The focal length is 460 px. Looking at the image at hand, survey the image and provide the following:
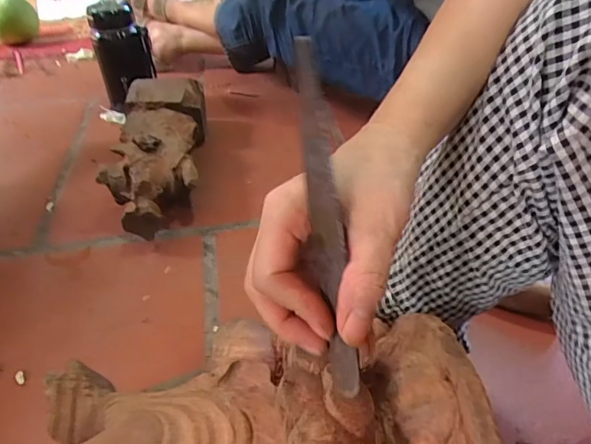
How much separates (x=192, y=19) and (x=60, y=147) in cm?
43.8

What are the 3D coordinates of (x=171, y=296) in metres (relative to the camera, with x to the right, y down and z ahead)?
(-0.162, 0.098, 0.609)

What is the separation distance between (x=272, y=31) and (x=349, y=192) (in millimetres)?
647

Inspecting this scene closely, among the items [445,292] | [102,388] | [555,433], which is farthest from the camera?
[555,433]

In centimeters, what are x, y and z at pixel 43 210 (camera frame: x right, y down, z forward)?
(-40.7, -1.9, 74.8)

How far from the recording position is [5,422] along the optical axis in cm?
48.7

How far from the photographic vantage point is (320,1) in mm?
811

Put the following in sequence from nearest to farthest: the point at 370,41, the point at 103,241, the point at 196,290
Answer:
1. the point at 196,290
2. the point at 103,241
3. the point at 370,41

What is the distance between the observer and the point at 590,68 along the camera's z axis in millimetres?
230

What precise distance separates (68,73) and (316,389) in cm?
113.9

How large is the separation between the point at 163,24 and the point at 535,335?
3.354 ft

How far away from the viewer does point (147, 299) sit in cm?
60.4

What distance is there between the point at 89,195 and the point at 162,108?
0.636ft

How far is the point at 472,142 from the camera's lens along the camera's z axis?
0.973 feet

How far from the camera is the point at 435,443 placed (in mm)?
255

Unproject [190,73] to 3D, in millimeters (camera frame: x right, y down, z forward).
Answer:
(-258, -363, 1136)

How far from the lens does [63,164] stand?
86.2 centimetres

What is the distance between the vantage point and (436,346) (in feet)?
0.962

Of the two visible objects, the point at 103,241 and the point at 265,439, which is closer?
the point at 265,439

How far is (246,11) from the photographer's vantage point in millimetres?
847

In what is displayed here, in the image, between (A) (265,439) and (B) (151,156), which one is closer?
(A) (265,439)

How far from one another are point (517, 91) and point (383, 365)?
0.195 meters
